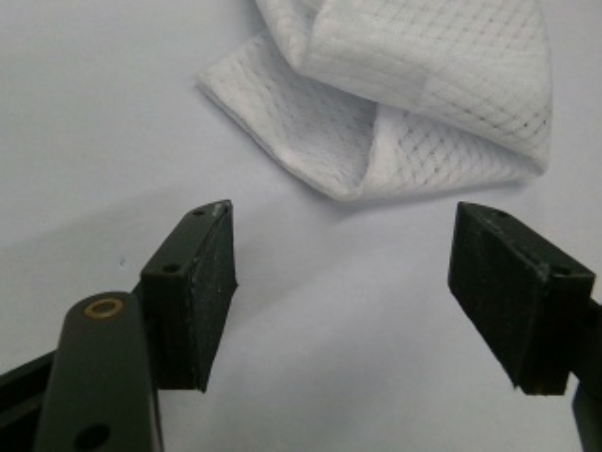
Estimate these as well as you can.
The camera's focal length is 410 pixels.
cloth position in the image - x=412, y=104
